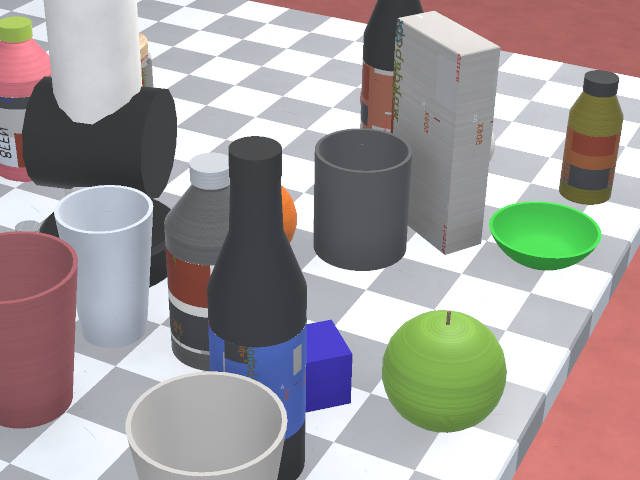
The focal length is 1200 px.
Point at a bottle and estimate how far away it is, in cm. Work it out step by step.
Position in the image: (592, 141)
Endpoints: (583, 203), (602, 70)
Size in pixels = sqrt((602 - 583)^2 + (203 - 70)^2) = 134 px
Actual size: about 12.1 cm
Depth = focal length * actual size / size in pixels = 1200 * 12.1 / 134 = 108.4 cm
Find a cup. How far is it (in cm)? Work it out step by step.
Position in the image: (109, 260)
Endpoints: (103, 185), (103, 346)
Size in pixels = 346 - 185 = 161 px
Actual size: about 12.0 cm
Depth = focal length * actual size / size in pixels = 1200 * 12.0 / 161 = 89.4 cm
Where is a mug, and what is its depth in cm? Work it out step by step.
Position in the image: (361, 199)
Endpoints: (358, 270), (364, 128)
Size in pixels = sqrt((364 - 358)^2 + (270 - 128)^2) = 142 px
Actual size: about 12.1 cm
Depth = focal length * actual size / size in pixels = 1200 * 12.1 / 142 = 102.3 cm
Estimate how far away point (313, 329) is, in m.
0.847
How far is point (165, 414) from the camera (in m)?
0.710
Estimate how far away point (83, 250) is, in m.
0.844
